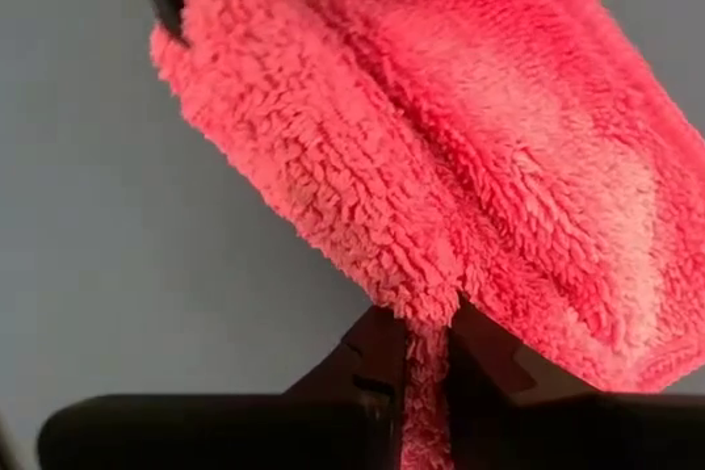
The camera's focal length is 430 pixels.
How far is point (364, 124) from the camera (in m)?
0.106
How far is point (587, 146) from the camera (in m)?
0.118
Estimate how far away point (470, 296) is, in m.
0.110
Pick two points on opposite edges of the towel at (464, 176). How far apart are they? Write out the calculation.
Real span ≈ 9.7 cm
Endpoints: (330, 259), (646, 64)
Span in pixels = √((646 - 330)² + (259 - 64)²) = 371 px
